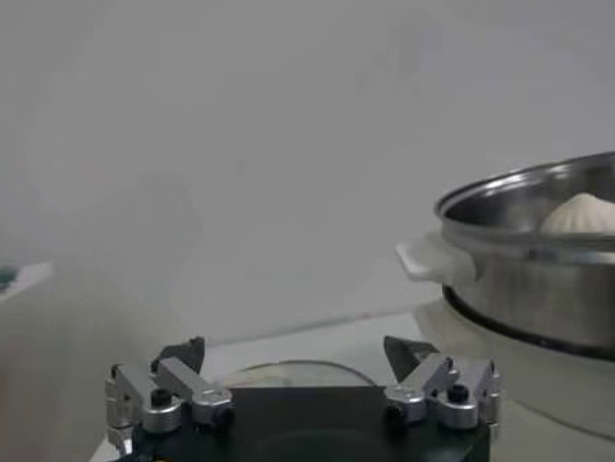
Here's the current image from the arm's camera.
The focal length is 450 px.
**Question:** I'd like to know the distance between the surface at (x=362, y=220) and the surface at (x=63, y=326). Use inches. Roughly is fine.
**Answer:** 21 in

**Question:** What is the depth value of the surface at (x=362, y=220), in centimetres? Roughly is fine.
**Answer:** 71 cm

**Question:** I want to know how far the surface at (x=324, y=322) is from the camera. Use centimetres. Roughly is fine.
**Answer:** 74 cm

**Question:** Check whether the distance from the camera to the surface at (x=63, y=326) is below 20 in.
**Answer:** No

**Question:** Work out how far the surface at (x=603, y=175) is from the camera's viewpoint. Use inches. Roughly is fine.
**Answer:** 18 in

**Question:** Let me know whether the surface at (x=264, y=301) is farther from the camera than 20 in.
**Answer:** Yes

